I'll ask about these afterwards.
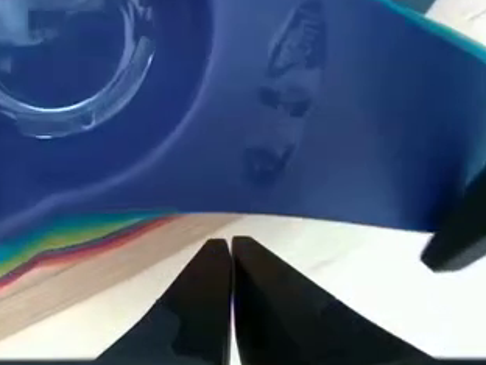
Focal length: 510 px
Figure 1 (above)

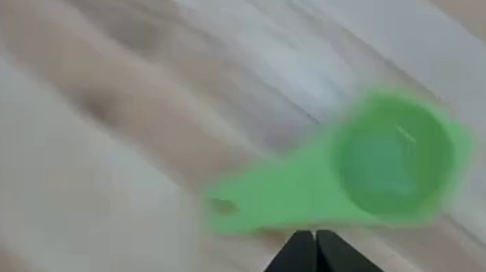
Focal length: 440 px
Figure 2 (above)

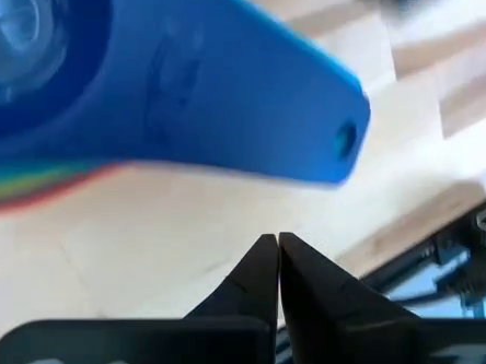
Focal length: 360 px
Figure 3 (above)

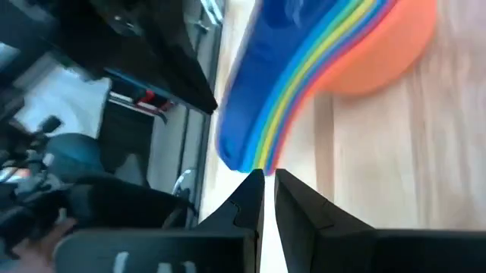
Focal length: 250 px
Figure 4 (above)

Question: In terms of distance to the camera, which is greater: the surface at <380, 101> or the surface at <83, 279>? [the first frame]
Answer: The surface at <83, 279>

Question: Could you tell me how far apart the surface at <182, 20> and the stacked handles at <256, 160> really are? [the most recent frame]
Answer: 3.4 inches

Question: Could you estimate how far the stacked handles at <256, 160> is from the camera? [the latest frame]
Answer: 5.3 inches

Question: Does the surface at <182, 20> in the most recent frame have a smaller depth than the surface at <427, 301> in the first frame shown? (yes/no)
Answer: Yes

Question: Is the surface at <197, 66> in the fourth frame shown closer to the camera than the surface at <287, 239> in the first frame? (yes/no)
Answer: Yes

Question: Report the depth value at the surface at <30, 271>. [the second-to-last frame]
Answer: 5.8 inches

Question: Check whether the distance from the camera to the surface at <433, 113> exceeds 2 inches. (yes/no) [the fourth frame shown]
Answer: Yes

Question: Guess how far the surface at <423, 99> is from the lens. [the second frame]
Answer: 10.2 inches

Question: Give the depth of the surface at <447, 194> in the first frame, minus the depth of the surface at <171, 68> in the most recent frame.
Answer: -1.0 inches

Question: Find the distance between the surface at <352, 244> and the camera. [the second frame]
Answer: 9.8 inches

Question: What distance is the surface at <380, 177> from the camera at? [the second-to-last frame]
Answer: 8.1 inches

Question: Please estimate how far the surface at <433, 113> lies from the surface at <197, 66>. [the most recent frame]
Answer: 5.1 inches

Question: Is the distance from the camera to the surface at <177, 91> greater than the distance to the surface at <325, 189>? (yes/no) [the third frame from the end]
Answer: Yes

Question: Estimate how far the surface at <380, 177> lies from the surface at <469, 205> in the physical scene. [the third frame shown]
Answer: 3.4 inches

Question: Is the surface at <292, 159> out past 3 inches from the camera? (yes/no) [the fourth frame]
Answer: Yes

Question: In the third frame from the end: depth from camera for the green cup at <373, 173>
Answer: 9.4 inches

